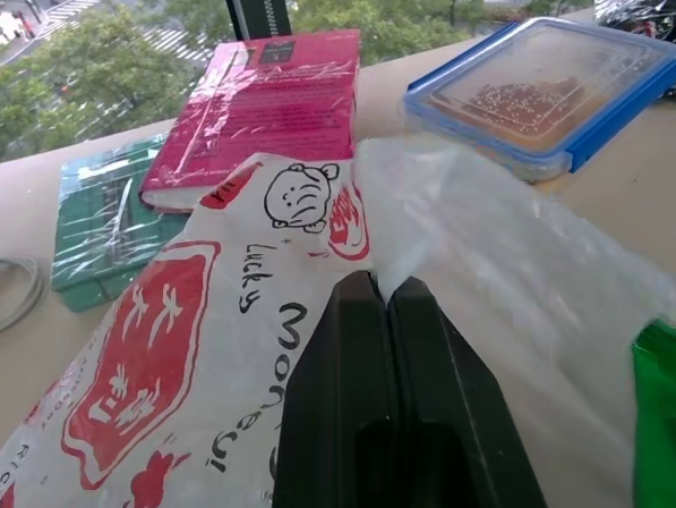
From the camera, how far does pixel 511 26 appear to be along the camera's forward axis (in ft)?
1.351

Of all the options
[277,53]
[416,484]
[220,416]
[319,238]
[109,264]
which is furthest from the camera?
[277,53]

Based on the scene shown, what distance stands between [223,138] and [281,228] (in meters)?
0.205

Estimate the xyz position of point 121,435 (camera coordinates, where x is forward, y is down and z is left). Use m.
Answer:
(0.108, 0.045, 0.054)

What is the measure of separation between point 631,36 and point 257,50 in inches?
12.21

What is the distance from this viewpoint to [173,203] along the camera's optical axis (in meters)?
0.294

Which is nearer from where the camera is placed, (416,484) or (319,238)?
(416,484)

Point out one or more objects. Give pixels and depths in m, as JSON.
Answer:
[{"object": "plastic bag", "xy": [197, 379], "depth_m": 0.106}, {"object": "pink book", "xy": [258, 101], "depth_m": 0.340}, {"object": "blue-rimmed food box", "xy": [541, 90], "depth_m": 0.329}, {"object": "green booklet", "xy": [111, 214], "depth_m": 0.313}]

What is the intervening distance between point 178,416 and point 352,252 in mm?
58

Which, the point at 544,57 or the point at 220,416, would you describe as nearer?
the point at 220,416

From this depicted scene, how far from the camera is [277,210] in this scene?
14.5cm

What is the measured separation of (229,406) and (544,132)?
280 millimetres

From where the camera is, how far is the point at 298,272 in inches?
4.80

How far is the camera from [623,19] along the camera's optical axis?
43.6 cm

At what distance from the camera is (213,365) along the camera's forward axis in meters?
0.108

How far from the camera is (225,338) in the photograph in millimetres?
112

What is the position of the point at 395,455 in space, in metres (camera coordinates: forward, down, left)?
(0.062, 0.028, -0.008)

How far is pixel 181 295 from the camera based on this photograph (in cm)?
12.9
